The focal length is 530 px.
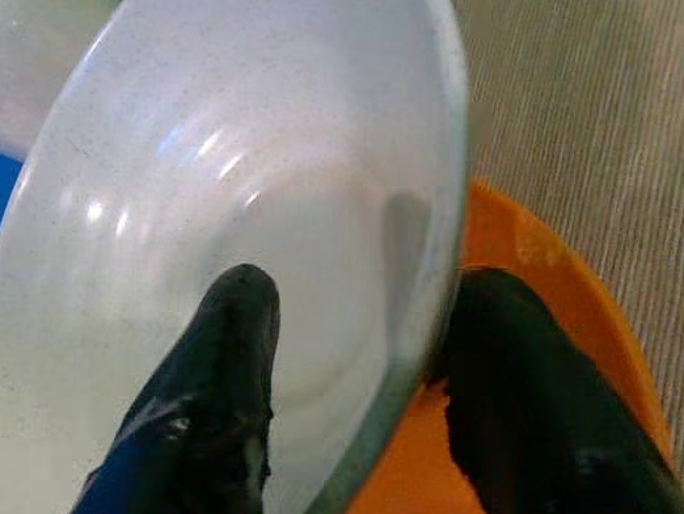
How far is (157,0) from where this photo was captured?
16.2 centimetres

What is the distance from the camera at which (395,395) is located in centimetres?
6.9

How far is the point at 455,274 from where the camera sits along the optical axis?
75 mm

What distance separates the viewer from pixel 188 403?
65 millimetres

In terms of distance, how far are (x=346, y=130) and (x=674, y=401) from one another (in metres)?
0.10

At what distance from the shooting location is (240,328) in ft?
0.26

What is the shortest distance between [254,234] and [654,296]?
112 mm

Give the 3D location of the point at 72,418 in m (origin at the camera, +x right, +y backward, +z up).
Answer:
(-0.086, -0.168, -0.052)

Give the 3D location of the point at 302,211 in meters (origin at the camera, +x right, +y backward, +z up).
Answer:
(-0.012, -0.162, 0.014)

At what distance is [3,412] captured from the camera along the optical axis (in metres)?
0.16

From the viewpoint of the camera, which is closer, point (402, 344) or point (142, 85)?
point (402, 344)

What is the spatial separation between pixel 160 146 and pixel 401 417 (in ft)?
0.46

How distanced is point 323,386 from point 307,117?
78 millimetres

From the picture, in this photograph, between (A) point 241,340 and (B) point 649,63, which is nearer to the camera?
(A) point 241,340

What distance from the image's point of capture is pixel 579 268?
0.14 metres

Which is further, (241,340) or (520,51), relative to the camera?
(520,51)

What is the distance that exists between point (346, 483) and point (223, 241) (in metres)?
0.12

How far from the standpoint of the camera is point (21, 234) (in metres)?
0.18

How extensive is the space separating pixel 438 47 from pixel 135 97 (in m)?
0.12

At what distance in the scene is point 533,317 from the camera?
74 mm

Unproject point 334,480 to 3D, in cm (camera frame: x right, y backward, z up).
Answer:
(-0.1, -6.9, -2.8)
